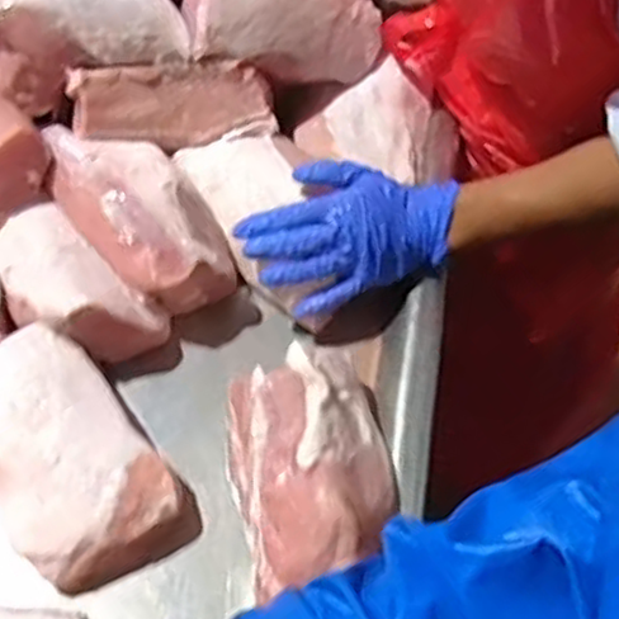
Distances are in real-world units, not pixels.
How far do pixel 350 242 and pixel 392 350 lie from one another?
98 mm

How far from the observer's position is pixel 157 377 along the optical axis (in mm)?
652

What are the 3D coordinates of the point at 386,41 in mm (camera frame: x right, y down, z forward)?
(69, -242, 763)

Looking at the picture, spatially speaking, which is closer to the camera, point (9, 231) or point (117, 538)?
point (117, 538)

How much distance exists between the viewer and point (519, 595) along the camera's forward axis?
0.34 metres

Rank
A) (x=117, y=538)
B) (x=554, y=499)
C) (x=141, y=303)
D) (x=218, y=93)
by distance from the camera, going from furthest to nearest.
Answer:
(x=218, y=93) → (x=141, y=303) → (x=117, y=538) → (x=554, y=499)

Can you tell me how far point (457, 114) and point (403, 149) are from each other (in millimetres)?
72

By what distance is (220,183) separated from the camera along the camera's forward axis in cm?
70.4

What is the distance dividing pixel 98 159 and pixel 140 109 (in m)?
0.07

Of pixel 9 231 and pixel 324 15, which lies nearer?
pixel 9 231

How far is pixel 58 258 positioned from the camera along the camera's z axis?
632 millimetres

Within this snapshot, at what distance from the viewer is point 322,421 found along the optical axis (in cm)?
56.9

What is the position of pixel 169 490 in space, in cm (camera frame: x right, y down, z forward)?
(-9.6, 12.4, 58.1)

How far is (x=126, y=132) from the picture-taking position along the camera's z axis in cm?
69.4

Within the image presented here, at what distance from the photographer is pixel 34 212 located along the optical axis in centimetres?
65.9

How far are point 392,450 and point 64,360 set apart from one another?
0.24 m

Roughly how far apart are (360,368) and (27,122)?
332 millimetres

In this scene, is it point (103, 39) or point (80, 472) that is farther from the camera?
point (103, 39)

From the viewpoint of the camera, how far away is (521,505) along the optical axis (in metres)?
0.37

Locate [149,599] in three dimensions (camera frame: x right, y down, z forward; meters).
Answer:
(-0.109, 0.197, 0.579)

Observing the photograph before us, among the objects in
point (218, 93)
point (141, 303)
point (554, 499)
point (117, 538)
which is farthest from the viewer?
point (218, 93)

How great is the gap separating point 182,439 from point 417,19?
411 mm

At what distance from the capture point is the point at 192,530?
606mm
